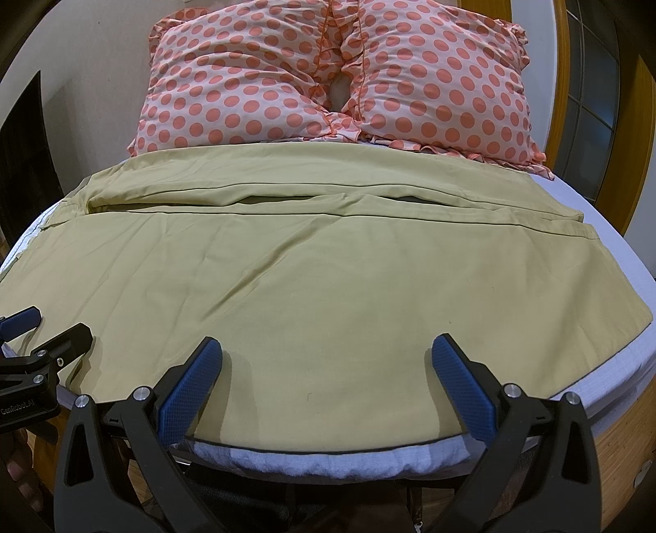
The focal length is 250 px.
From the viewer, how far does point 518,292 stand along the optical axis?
0.140m

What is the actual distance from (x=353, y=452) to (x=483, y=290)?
12.5cm

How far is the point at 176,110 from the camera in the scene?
355 millimetres

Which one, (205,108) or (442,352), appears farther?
(205,108)

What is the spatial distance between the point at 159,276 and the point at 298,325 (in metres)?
0.111

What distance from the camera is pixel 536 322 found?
0.120m

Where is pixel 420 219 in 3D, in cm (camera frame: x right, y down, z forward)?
(7.9, -4.0, 20.4)

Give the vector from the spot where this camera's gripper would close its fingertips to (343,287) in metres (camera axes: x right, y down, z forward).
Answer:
(0.008, -0.025, 0.019)

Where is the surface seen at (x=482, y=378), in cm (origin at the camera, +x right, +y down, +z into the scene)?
(5.4, 3.9, 7.0)

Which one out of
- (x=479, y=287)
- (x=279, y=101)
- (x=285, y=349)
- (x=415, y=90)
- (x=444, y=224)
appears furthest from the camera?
(x=279, y=101)

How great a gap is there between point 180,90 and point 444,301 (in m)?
0.561

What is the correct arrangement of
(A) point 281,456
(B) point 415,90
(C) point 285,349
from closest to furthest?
(A) point 281,456
(C) point 285,349
(B) point 415,90

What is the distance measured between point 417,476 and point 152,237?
254mm

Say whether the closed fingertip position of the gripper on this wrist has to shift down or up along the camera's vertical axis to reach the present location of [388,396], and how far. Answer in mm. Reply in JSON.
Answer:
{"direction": "down", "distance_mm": 20}

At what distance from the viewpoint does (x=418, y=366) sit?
0.109m

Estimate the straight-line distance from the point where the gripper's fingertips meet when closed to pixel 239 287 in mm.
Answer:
63

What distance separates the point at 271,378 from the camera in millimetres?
106

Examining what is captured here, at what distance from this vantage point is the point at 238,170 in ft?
0.922

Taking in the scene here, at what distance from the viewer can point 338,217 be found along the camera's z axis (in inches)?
7.99

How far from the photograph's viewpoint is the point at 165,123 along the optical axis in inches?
14.08

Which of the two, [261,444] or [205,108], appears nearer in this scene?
[261,444]

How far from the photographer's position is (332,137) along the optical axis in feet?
1.310

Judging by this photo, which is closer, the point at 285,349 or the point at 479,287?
the point at 285,349

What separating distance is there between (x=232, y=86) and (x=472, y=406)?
54.1cm

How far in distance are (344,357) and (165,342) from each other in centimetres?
9.9

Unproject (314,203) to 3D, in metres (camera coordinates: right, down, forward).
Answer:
(-0.012, -0.055, 0.216)

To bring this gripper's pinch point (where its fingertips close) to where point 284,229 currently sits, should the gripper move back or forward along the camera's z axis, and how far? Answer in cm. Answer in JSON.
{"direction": "forward", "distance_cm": 6.2}
